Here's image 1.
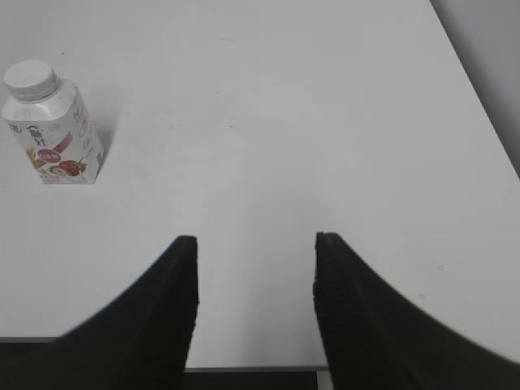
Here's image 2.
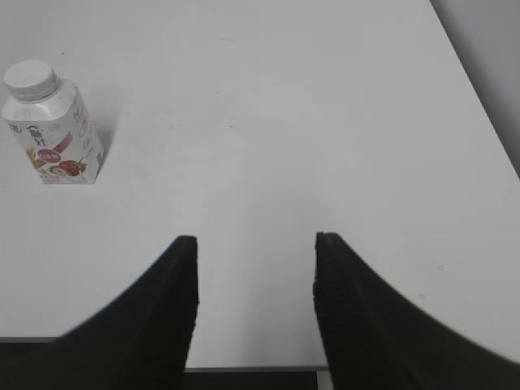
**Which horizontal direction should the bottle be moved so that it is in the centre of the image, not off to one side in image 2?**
Right

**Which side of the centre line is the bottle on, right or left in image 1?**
Left

